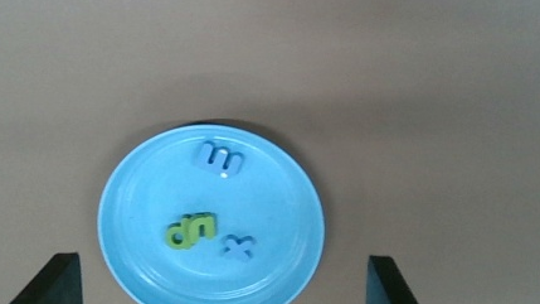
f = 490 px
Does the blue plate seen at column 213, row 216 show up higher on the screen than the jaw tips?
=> yes
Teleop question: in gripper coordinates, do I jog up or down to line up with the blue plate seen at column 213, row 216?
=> down
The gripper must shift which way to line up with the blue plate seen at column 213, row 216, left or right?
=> left
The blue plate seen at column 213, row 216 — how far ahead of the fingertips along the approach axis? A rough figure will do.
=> 28 centimeters
